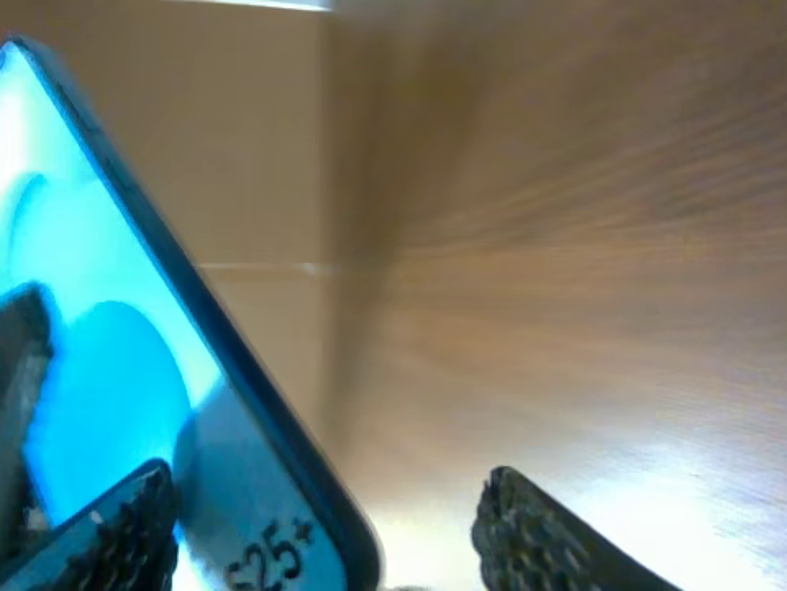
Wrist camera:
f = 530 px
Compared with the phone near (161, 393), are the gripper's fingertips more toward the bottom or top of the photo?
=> bottom
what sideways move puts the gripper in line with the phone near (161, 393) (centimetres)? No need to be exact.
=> left by 3 cm
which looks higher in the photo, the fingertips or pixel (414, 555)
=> the fingertips
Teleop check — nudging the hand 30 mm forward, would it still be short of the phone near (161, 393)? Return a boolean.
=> false
